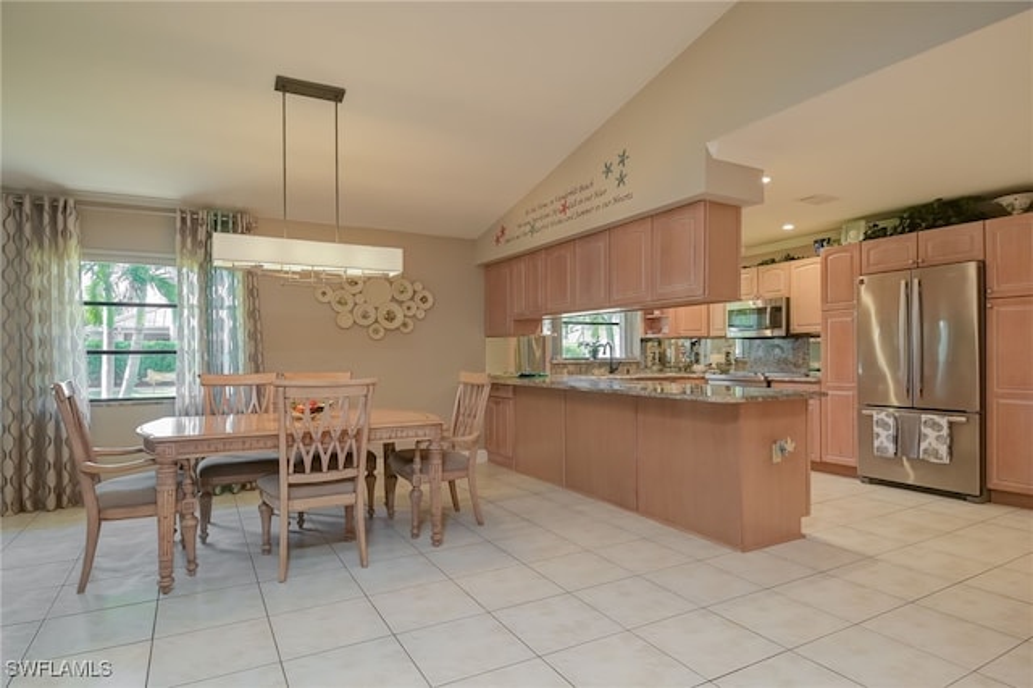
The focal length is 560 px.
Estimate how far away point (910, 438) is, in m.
4.574
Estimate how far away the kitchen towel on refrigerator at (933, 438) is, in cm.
440.6
